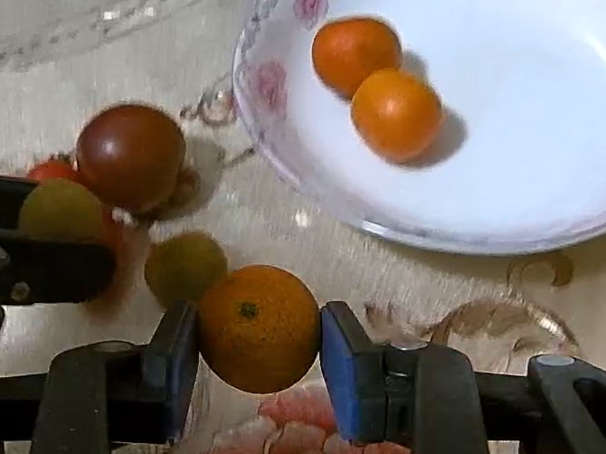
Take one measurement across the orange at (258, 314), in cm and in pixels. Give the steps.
Actual span ≈ 2.7 cm
Opposite edges: (258, 265), (258, 392)
Span in pixels = 392 − 265 = 127 px
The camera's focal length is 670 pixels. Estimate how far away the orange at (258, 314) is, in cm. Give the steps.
Distance from the camera = focal length × actual span / span in pixels = 670 × 2.7 / 127 = 14.2 cm
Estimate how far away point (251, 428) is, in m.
0.197
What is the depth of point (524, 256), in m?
0.216
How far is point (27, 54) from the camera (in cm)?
34.0
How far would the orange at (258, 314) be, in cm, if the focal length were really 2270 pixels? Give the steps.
Distance from the camera = focal length × actual span / span in pixels = 2270 × 2.7 / 127 = 48.3 cm
